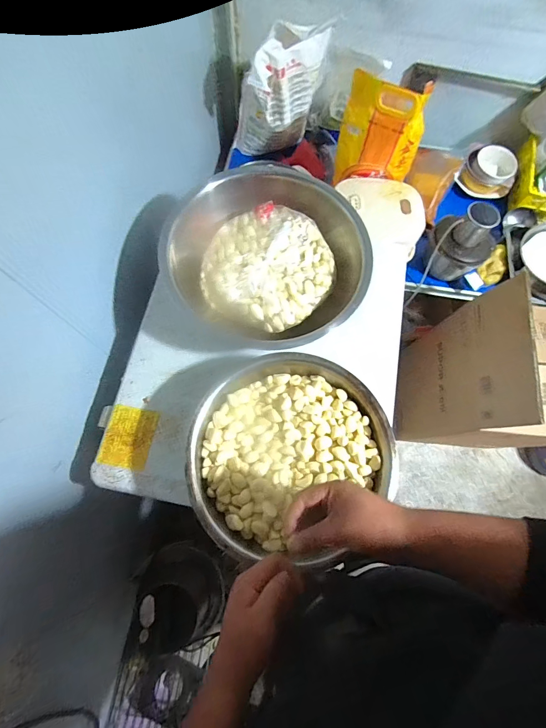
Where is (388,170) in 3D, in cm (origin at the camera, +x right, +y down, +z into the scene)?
(31.5, -52.8, 95.8)

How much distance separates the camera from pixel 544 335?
3.327 ft

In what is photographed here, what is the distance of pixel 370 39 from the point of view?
1059 millimetres

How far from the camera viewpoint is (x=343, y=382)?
1.965 feet

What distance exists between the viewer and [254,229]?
0.672 m

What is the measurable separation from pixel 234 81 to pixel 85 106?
794 mm

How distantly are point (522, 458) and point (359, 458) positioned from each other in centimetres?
136.6

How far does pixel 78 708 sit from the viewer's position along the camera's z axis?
0.902 metres

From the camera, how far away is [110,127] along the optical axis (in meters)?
0.667

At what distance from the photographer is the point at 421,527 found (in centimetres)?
35.9

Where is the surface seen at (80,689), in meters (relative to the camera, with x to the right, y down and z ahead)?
(-0.487, 0.823, 0.888)

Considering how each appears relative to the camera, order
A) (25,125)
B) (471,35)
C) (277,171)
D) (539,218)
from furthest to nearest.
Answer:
(539,218) → (471,35) → (277,171) → (25,125)

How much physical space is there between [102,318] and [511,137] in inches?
57.45

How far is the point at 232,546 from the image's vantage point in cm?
49.8

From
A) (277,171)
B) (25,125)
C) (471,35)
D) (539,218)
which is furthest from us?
(539,218)

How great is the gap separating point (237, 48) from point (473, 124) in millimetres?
861

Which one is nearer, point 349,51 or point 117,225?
point 117,225

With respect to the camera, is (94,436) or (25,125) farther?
(94,436)

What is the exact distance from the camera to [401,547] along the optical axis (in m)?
0.361

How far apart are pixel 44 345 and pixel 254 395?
0.350m

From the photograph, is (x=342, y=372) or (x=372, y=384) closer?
(x=342, y=372)

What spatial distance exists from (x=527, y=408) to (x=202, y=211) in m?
0.834

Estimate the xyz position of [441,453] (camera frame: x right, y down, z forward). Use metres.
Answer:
(0.719, 0.383, 1.503)
